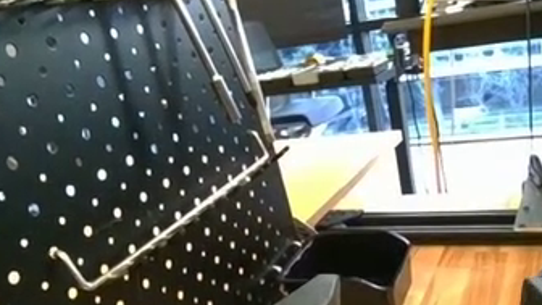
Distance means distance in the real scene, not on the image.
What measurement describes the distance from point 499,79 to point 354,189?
2.569 m

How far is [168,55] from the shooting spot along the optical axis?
40.0cm

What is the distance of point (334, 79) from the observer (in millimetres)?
2095

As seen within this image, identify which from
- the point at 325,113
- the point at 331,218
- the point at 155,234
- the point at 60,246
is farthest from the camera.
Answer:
the point at 325,113

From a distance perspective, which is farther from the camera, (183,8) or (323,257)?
(323,257)

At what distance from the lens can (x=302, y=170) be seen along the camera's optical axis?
1.194 m

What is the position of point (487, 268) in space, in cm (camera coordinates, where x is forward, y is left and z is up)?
(59.7, -26.5, -14.2)

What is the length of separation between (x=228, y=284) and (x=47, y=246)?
175 millimetres

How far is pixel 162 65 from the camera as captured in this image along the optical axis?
394 millimetres

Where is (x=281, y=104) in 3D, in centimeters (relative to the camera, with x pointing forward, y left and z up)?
(322.9, -7.6, 28.4)

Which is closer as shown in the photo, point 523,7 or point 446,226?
point 446,226

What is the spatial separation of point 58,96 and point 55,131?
2.0 centimetres

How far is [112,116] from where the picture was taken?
348 millimetres

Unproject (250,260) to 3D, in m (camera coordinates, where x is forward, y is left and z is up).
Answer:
(0.475, 0.017, -0.098)

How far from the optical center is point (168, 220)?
38.2 centimetres

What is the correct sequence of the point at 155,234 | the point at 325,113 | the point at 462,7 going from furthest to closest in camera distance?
the point at 325,113 > the point at 462,7 > the point at 155,234

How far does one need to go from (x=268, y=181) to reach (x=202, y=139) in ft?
0.359

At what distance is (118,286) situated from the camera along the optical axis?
334 millimetres

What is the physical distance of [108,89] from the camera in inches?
13.71

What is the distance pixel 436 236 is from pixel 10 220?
55.3 cm

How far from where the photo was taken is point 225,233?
0.444 m

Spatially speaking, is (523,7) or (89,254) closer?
(89,254)

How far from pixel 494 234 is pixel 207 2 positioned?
0.467 metres
